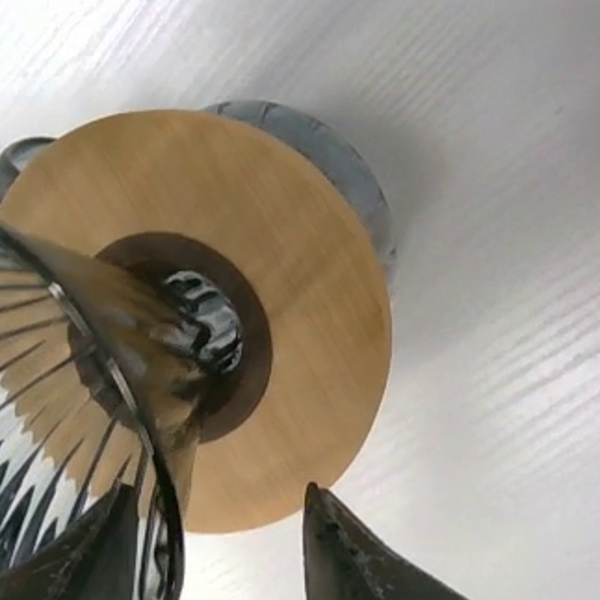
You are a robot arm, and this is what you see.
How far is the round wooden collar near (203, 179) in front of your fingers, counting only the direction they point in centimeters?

8.0

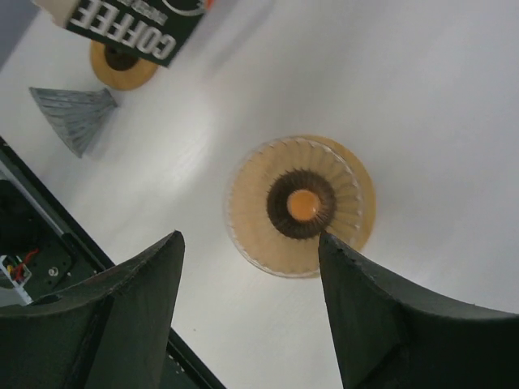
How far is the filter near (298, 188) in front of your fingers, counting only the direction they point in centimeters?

9.8

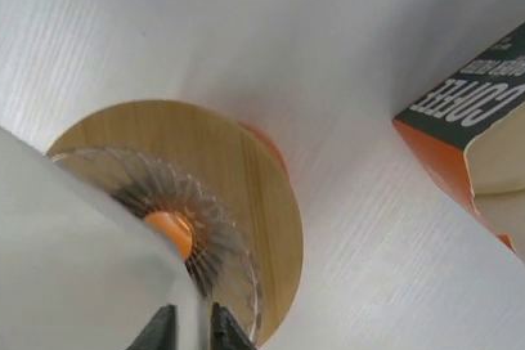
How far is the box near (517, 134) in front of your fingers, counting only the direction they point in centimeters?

9.6

